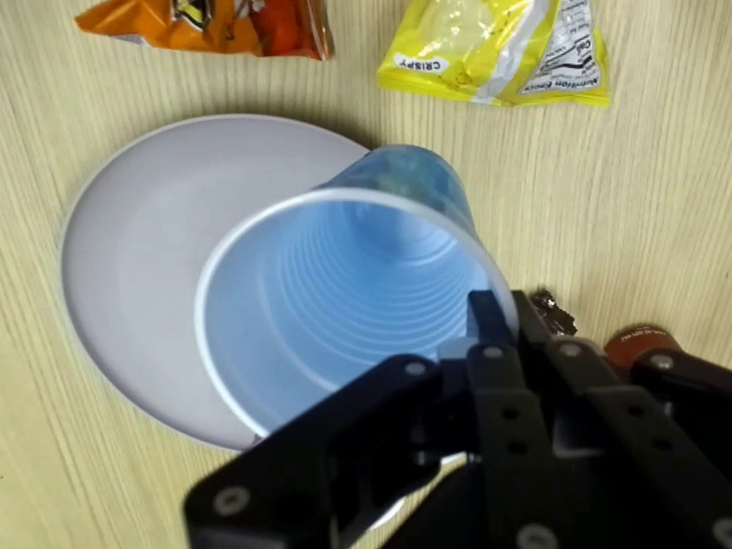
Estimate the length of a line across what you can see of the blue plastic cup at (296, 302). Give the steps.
True size: about 8.1 cm
Endpoints: (198, 343), (473, 229)
Apparent size = sqrt((473 - 198)^2 + (343 - 229)^2) = 298 px
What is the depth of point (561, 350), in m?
0.128
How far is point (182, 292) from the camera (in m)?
0.384
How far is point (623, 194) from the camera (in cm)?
35.4
